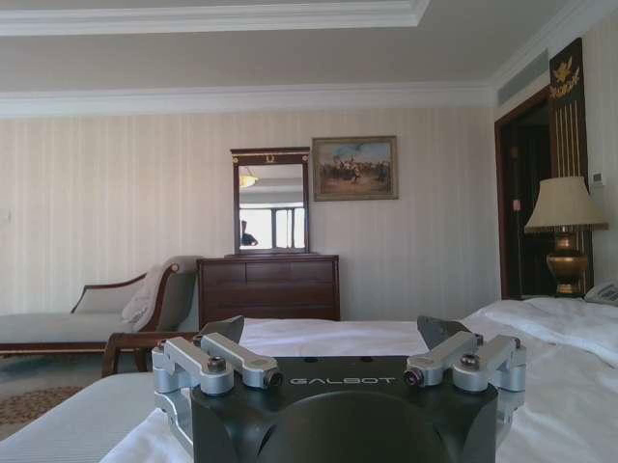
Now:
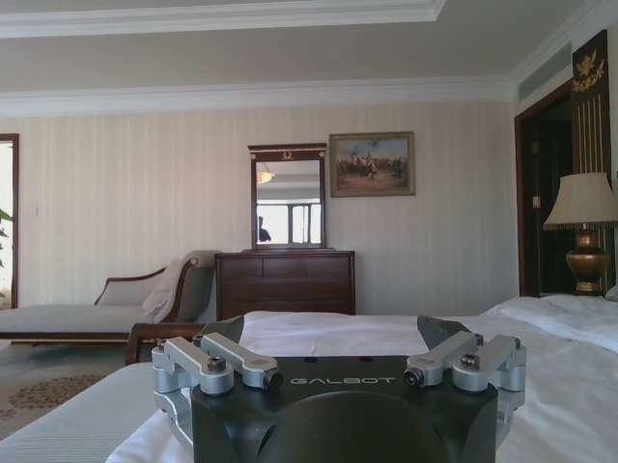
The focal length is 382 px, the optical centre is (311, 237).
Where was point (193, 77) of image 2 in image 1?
[174, 80]
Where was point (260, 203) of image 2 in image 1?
[243, 207]
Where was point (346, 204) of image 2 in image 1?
[329, 208]
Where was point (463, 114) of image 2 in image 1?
[445, 119]
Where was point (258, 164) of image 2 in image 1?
[240, 168]
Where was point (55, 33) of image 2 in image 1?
[28, 32]
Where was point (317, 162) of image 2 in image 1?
[300, 166]
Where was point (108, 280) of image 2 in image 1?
[85, 287]
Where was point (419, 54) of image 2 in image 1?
[401, 59]
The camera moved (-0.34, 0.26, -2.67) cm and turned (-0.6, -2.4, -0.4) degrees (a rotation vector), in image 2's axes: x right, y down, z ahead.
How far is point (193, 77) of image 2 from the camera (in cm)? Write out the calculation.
Same point in image 1: (174, 80)
Lens distortion: small
Without the rotation = (174, 80) rotated by (0.6, 2.4, 0.4) degrees = (192, 77)
Parallax in x = 192 - 193 = -1 px, too small to triangulate
Estimated depth ≈ 341.5 cm
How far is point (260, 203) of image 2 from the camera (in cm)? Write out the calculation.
Same point in image 1: (243, 207)
Lens distortion: small
Without the rotation = (243, 207) rotated by (0.6, 2.4, 0.4) degrees = (260, 203)
Parallax in x = 260 - 260 = 0 px, too small to triangulate
Estimated depth ≈ 356.4 cm
